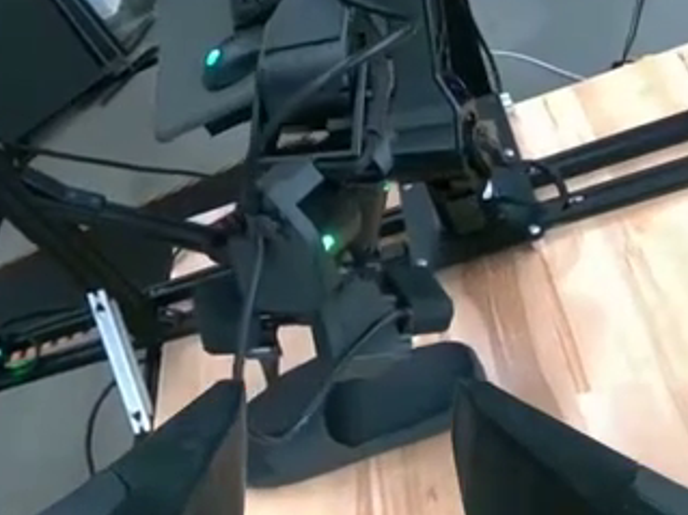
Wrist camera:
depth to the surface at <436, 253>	68 cm
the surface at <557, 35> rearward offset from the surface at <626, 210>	150 cm
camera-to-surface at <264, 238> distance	39 cm
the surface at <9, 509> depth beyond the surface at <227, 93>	95 cm
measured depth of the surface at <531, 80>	208 cm
